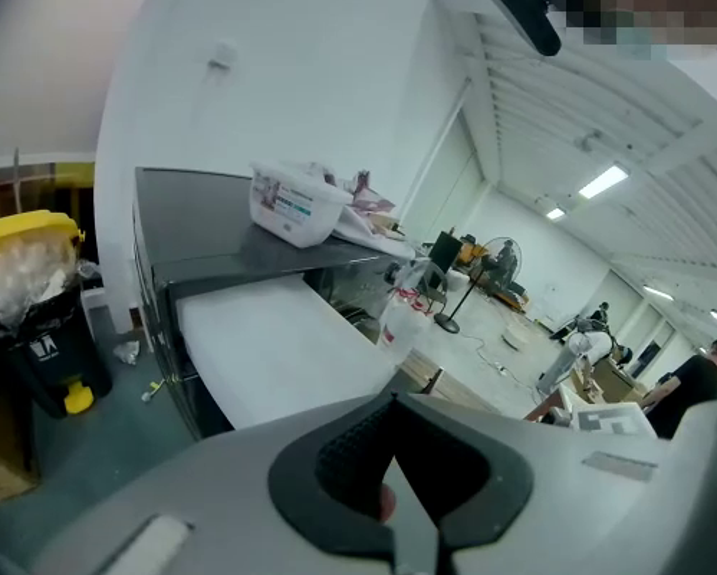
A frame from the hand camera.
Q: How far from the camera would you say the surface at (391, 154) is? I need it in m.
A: 1.52 m
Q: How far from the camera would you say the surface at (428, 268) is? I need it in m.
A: 2.51 m
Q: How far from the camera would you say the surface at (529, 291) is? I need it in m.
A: 4.38 m
